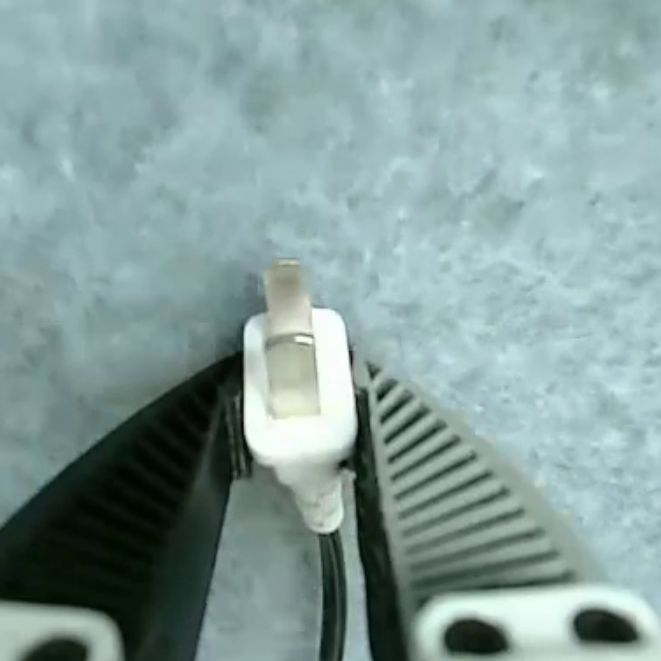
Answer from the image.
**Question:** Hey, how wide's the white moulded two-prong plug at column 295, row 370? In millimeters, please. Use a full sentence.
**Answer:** The white moulded two-prong plug at column 295, row 370 measures 15 mm across.

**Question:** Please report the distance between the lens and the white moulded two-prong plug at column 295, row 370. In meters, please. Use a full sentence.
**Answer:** Seen from the camera, the white moulded two-prong plug at column 295, row 370 lies at a depth of 0.105 m.

